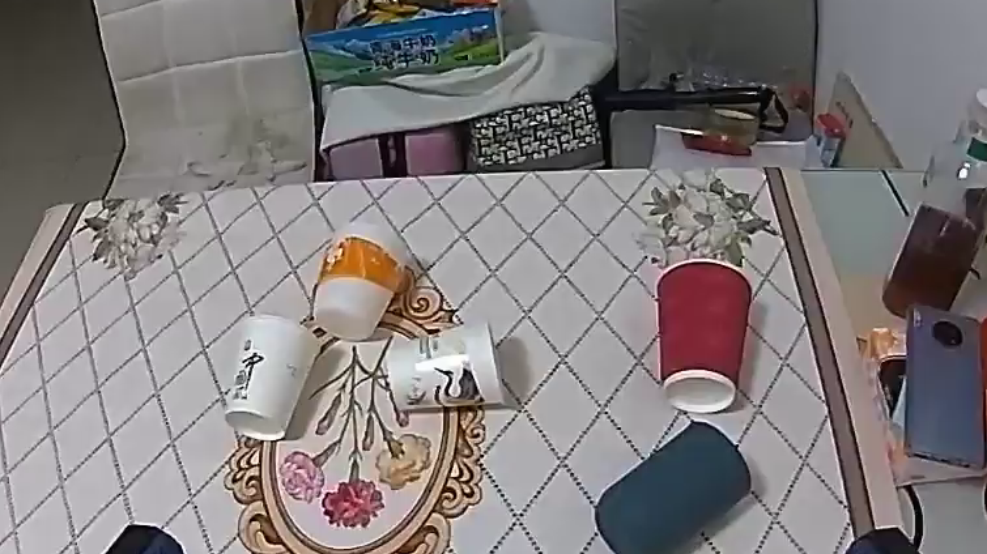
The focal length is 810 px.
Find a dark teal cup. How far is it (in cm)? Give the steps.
Pixel: (675, 494)
Edges: (611, 551), (738, 446)
Apparent size = √((738 − 611)² + (551 − 446)²) = 165 px
Physical size ≈ 11.8 cm
Depth = focal length × physical size ÷ apparent size = 810 × 11.8 ÷ 165 = 57.9 cm
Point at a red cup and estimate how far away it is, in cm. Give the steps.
Pixel: (700, 332)
Edges: (658, 337), (748, 337)
Apparent size = 748 − 658 = 90 px
Physical size ≈ 7.5 cm
Depth = focal length × physical size ÷ apparent size = 810 × 7.5 ÷ 90 = 67.5 cm
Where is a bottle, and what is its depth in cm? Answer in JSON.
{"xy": [948, 200], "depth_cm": 63.5}
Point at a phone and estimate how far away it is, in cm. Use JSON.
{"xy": [944, 384], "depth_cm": 58.7}
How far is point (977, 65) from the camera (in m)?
0.845
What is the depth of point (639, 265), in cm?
78.2
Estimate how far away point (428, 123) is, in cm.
135.0
